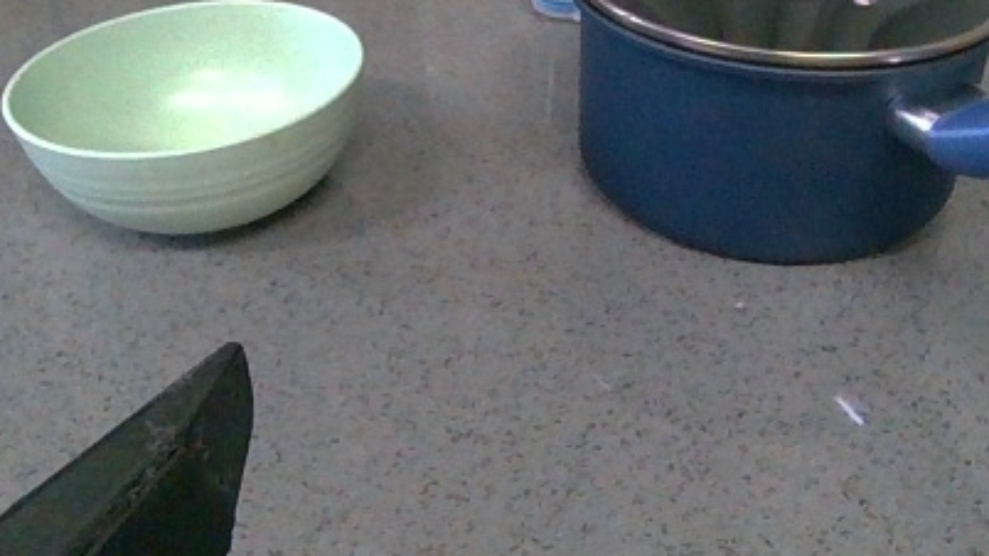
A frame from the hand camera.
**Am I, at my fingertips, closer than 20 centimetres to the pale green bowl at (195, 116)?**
No

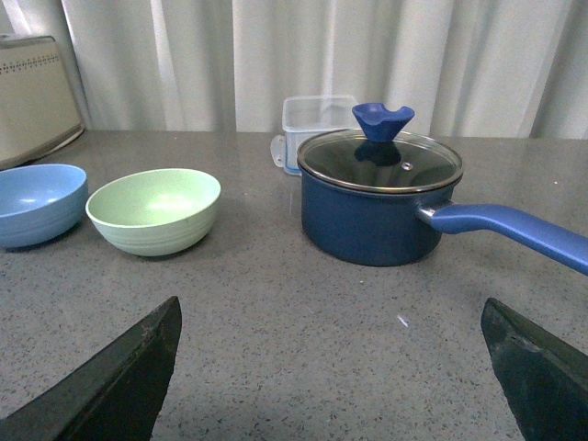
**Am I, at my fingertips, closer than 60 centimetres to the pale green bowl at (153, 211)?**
Yes

